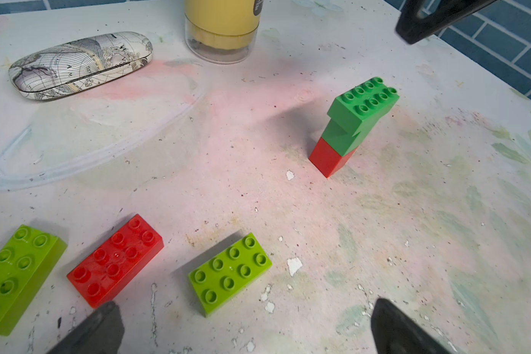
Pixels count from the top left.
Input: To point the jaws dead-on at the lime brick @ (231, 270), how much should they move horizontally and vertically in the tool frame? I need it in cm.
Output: 1.1 left, 8.1 down
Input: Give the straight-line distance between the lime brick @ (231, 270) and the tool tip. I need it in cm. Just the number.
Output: 11.7
